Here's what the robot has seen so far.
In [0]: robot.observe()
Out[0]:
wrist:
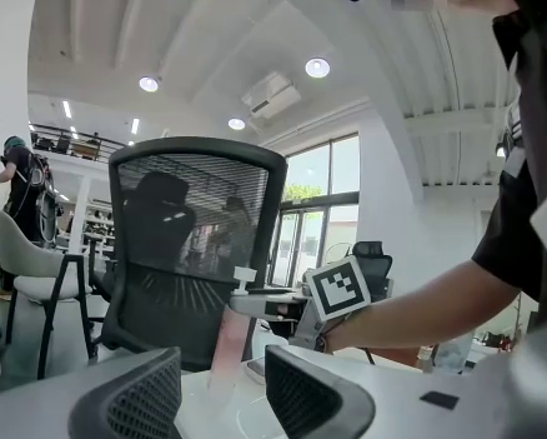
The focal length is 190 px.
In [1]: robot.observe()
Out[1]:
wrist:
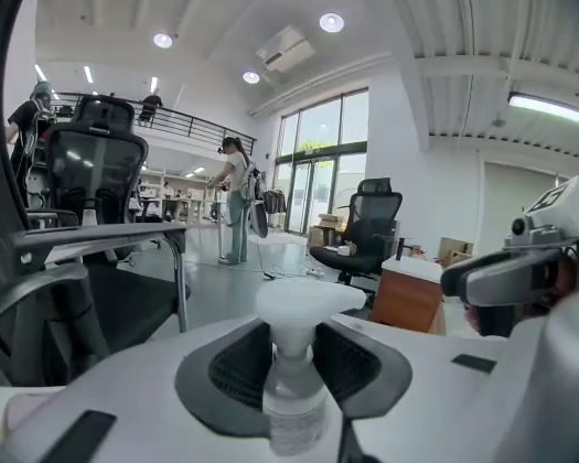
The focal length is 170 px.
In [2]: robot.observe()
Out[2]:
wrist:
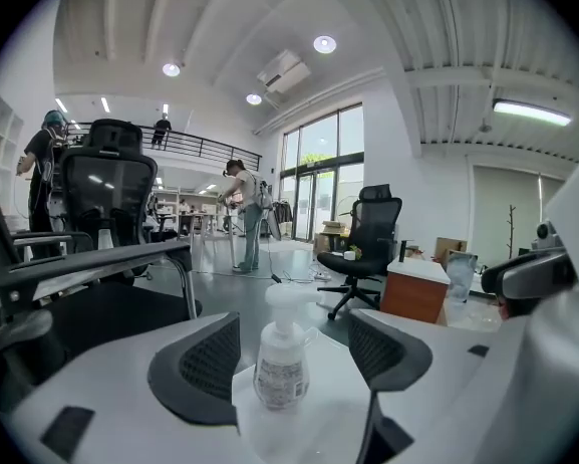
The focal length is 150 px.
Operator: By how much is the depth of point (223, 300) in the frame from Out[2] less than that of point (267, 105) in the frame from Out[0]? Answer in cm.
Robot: 407.9 centimeters
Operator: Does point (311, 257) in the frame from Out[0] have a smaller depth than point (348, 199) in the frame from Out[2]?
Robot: No
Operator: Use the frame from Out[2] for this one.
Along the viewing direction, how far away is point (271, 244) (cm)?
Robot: 424.9 centimeters
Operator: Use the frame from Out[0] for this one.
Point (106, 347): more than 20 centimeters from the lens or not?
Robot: Yes
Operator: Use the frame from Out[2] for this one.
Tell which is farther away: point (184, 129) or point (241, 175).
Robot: Point (184, 129)
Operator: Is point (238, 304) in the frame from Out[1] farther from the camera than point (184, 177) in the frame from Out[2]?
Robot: No
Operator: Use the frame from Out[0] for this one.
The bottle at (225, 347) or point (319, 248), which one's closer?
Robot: The bottle at (225, 347)
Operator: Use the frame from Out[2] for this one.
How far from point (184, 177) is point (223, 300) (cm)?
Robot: 580.5 centimeters
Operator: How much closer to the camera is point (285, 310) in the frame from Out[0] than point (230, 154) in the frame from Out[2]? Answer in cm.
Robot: 522.5 centimeters
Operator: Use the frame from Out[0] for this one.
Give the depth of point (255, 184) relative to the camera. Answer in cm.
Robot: 41.6 centimeters
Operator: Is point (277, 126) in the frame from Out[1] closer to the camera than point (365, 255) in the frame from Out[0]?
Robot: No
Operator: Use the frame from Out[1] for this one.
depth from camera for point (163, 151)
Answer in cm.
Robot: 430.5 centimeters
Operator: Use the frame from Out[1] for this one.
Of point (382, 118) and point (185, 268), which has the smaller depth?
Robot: Point (185, 268)
